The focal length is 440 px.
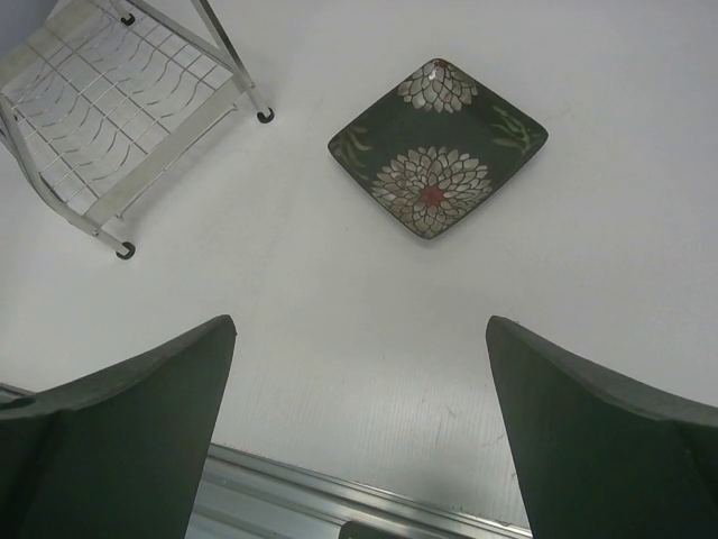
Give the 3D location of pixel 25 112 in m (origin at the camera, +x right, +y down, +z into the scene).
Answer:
(-0.513, -0.249, 0.663)

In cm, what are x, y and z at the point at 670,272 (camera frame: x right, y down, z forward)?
(30.5, -0.3, 42.7)

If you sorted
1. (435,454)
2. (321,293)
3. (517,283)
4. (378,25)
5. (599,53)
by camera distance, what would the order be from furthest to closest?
(378,25), (599,53), (321,293), (517,283), (435,454)

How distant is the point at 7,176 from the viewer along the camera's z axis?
66.4cm

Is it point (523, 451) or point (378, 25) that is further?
point (378, 25)

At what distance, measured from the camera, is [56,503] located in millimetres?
67

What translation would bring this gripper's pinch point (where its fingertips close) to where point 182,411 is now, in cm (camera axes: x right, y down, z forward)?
(-4.3, 1.6, -4.1)

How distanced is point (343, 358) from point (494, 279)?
0.178 metres

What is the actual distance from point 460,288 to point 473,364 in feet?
0.265

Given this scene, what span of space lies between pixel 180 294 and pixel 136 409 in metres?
0.471

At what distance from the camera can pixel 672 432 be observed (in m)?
0.060

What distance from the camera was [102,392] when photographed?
8.2 centimetres

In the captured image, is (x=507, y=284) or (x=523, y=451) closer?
(x=523, y=451)

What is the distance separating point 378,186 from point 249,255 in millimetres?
174

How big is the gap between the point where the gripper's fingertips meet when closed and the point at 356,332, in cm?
31.9

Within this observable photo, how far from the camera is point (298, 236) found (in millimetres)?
524

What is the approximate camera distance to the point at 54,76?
26.60 inches

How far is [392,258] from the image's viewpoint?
489 mm

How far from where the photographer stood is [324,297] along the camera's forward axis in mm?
488

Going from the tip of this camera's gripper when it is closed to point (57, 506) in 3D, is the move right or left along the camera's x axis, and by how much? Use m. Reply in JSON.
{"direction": "left", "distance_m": 0.046}

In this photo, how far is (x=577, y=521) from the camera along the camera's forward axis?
3.47 inches

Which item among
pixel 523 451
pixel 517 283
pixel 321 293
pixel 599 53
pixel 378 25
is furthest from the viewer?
pixel 378 25

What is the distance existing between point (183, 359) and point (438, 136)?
0.482m

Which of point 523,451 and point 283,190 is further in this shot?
point 283,190

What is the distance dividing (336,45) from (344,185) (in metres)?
0.247

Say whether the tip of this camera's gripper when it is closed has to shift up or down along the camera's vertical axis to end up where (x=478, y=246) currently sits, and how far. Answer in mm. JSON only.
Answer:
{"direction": "up", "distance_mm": 49}

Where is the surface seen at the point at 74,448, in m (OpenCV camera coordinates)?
(-0.046, 0.028, 0.069)
